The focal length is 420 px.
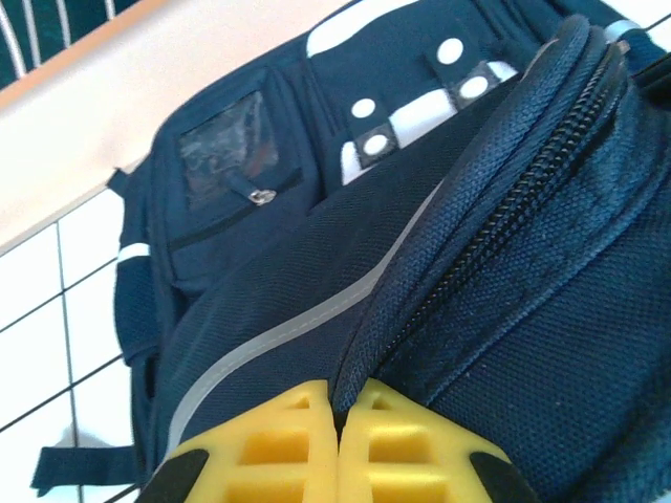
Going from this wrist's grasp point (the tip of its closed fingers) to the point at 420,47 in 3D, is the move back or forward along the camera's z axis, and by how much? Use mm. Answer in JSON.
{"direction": "forward", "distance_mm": 163}

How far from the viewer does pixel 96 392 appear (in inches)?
12.83

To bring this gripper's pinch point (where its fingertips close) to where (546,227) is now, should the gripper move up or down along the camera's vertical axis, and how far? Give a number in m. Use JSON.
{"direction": "up", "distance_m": 0.040}

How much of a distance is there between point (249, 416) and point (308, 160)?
21.3cm

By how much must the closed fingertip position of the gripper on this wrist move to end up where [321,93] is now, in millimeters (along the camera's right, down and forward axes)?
(-10, -143, 187)

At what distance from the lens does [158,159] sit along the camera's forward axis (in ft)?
1.034

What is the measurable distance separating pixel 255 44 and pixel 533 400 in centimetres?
44.4

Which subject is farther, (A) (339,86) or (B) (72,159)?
(B) (72,159)

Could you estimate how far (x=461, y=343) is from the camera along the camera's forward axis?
0.085 metres

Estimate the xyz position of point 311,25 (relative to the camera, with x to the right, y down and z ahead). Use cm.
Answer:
(-2.3, -24.1, 43.4)

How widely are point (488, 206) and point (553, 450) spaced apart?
0.046 meters

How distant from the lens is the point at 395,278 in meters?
0.081

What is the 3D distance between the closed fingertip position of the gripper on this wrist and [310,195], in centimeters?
17.9

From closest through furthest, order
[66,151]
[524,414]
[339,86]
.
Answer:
1. [524,414]
2. [339,86]
3. [66,151]

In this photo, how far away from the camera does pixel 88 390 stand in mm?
329

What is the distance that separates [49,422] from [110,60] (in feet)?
1.059

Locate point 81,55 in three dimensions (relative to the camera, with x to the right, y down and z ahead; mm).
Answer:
(-230, -181, 374)

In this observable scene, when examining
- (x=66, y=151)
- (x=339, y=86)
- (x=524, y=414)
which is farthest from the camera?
(x=66, y=151)

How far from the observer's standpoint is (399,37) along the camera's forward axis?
0.868ft

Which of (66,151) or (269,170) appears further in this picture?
(66,151)

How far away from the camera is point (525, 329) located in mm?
82

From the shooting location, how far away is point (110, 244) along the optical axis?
1.310 feet

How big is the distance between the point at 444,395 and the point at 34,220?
0.518 meters

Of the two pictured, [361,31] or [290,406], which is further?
[361,31]

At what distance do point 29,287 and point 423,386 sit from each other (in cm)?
45.6

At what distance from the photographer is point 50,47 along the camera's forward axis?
1.187 feet

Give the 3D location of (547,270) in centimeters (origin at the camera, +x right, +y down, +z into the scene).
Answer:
(4.4, 0.3, 8.4)
